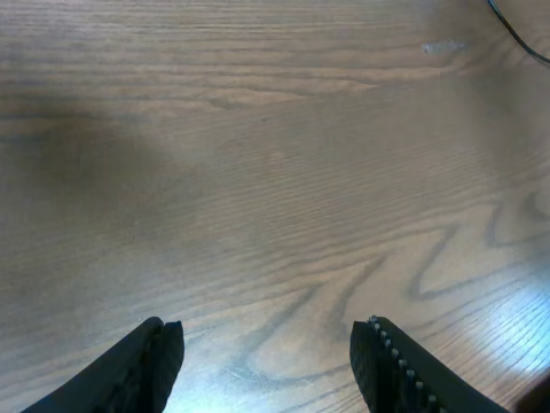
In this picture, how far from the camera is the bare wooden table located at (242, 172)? about 338 millimeters
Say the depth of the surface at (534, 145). about 526 millimeters
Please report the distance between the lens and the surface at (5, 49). about 286 millimeters
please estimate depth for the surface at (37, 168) about 273 millimeters
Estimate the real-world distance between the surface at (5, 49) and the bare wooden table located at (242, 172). about 211 millimeters
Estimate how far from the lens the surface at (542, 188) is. about 507 millimeters
